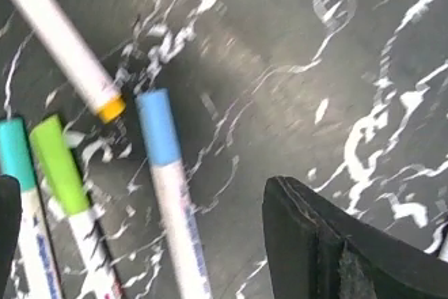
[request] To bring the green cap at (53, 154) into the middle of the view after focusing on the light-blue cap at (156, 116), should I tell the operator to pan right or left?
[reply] left
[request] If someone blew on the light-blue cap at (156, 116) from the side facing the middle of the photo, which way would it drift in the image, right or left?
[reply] left
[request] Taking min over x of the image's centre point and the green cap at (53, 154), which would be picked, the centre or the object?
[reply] the object
